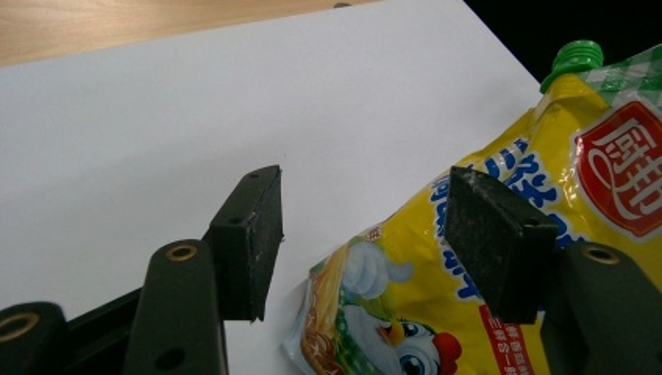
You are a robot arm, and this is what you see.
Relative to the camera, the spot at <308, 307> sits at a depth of 18.3 centimeters.
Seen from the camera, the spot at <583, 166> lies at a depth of 11.6 centimeters.
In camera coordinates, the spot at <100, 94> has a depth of 23.2 centimeters.
